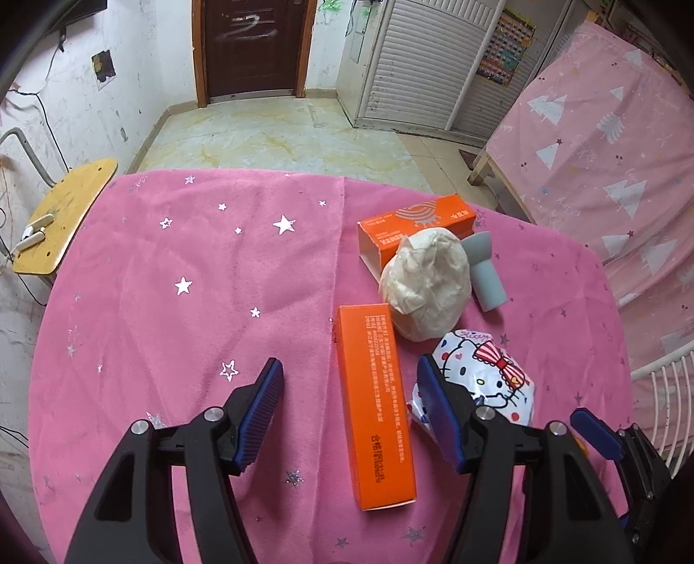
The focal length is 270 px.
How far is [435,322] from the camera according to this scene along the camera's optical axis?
12.6 cm

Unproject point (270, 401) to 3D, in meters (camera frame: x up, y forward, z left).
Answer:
(-0.043, 0.098, 0.031)

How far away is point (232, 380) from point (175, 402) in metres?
0.034

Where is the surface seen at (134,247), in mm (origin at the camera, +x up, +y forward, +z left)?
(33, 135, 145)

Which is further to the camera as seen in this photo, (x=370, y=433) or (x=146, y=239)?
(x=146, y=239)

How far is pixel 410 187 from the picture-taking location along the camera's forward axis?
4.531 feet

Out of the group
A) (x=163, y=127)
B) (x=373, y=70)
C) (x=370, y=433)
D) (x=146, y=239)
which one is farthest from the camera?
(x=163, y=127)

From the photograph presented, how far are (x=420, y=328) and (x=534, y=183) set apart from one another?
4.778 ft

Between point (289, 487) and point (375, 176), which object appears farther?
point (375, 176)

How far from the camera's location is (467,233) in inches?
6.94

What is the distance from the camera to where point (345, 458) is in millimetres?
110

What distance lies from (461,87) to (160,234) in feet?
6.872

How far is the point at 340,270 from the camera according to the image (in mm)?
155

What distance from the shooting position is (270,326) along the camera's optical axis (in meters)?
0.133

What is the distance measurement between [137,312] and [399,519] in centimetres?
18.2

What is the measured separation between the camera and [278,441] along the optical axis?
10.8cm

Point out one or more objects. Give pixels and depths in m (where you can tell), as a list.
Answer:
- pink star-print cloth [173,303]: 0.127 m
- long orange box [372,403]: 0.103 m
- Hello Kitty wrapper [489,382]: 0.107 m
- wooden chair [64,217]
- crumpled white paper ball [427,286]: 0.121 m
- pink-covered bed [608,152]

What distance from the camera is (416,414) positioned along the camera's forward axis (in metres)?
0.115
